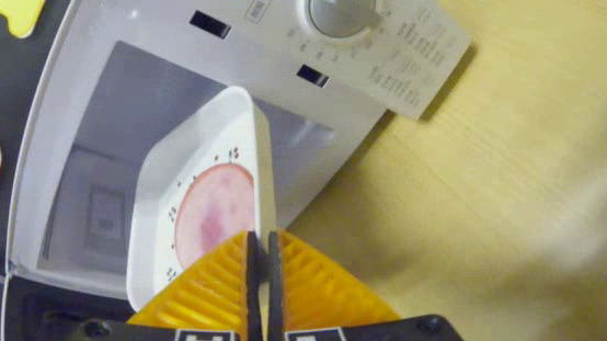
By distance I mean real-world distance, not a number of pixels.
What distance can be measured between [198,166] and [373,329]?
0.179m

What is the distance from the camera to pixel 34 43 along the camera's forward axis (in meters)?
0.422

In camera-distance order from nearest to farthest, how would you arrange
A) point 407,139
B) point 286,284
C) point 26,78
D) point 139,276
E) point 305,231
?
point 286,284 < point 139,276 < point 407,139 < point 305,231 < point 26,78

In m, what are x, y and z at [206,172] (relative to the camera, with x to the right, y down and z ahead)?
(-0.061, 0.003, 0.216)

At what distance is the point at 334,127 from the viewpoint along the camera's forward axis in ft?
0.873

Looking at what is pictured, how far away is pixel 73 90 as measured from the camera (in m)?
0.164

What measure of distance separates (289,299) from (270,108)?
0.549ft

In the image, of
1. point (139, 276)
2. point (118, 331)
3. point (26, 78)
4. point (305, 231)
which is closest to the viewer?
point (118, 331)

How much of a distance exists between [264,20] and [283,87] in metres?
0.071

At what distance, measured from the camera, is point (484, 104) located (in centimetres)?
22.6

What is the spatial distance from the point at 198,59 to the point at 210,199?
0.094 metres

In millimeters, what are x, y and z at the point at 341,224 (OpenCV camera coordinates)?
(33, 54, 301)

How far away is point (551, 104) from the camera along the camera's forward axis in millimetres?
186

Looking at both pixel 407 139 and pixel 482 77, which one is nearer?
pixel 482 77

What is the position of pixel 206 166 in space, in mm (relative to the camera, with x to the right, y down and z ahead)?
(-61, -2, 217)

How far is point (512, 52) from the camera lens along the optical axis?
0.212 metres

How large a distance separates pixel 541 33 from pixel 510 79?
0.048 metres

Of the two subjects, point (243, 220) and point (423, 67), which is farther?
point (423, 67)

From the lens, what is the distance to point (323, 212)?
0.321m

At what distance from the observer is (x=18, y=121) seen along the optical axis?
1.619 ft

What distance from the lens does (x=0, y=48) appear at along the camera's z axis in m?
0.396

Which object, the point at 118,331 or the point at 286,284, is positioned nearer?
the point at 118,331
